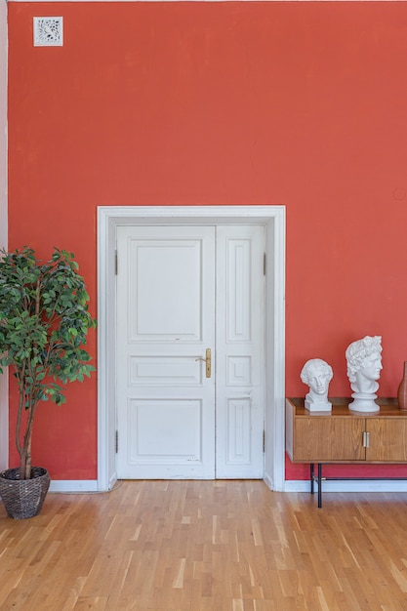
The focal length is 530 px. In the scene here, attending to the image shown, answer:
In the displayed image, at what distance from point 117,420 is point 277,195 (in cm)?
228

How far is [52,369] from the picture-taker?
3.81m

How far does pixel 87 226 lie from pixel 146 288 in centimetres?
71

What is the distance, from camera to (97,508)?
393 centimetres

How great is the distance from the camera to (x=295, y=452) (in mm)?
3879

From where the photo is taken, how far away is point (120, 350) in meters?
4.52

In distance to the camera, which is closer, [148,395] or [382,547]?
[382,547]

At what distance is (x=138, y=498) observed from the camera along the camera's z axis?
411 cm

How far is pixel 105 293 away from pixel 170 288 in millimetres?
556

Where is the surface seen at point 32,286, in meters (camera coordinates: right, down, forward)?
(-1.26, -0.14, 3.93)

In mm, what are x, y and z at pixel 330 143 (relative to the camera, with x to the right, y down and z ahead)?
(999, -1272, 4207)

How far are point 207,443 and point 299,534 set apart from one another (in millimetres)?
1243

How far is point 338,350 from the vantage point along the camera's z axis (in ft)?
13.9

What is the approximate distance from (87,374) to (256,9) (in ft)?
10.1

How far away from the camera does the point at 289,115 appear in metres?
4.21

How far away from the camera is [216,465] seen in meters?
4.51

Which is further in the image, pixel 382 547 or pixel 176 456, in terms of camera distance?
pixel 176 456

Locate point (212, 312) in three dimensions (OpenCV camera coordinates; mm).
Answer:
(74, 62, 4508)

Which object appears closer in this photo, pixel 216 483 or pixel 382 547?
pixel 382 547

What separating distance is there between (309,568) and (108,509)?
1.55 meters

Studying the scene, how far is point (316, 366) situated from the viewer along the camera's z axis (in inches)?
152
